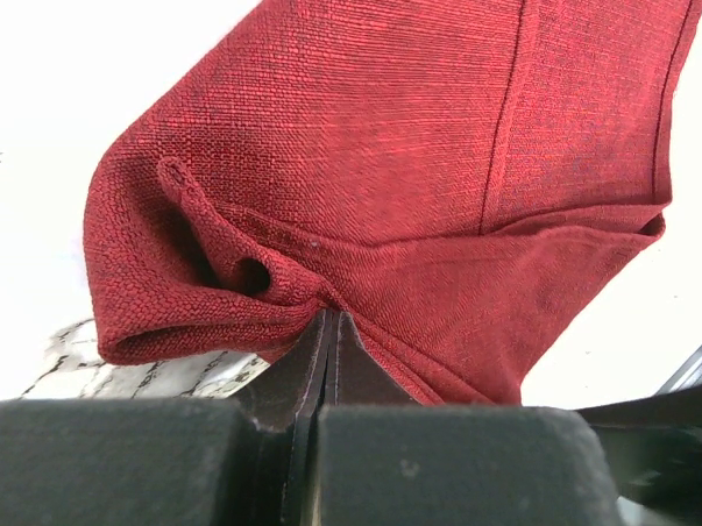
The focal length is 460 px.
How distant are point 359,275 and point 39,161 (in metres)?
0.09

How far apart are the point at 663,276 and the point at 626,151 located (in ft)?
0.57

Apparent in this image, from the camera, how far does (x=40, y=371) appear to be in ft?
0.36

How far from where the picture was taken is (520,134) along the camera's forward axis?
0.600 feet

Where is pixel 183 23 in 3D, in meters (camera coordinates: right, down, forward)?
(-0.039, -0.055, 0.105)

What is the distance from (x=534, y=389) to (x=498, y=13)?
0.731 ft

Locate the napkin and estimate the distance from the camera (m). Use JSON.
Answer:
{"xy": [442, 154], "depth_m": 0.163}

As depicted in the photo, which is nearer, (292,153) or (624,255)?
(292,153)

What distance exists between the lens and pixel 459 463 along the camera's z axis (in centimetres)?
3.1

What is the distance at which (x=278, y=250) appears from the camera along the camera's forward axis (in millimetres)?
130

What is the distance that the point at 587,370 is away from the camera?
332 millimetres

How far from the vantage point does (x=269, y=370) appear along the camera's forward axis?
0.10 meters

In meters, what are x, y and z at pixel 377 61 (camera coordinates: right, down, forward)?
(0.008, -0.059, 0.132)

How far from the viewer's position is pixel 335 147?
132 mm

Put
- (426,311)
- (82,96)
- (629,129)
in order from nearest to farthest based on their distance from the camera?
(82,96) < (426,311) < (629,129)

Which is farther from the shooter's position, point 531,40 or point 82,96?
point 531,40

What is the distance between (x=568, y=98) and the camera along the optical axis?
0.19 m
